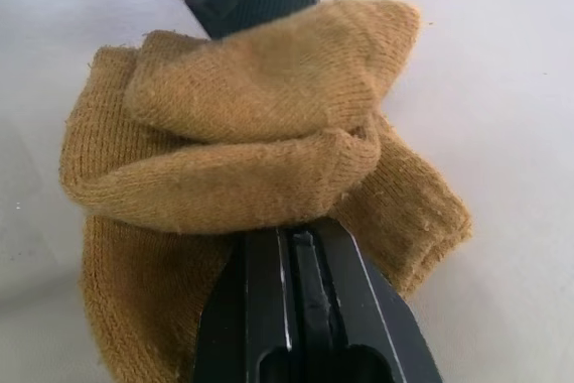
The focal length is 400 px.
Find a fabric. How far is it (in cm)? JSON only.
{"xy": [169, 174], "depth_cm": 7.3}
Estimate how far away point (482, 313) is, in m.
0.103
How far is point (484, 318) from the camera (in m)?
0.102
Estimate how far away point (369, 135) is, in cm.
8.4
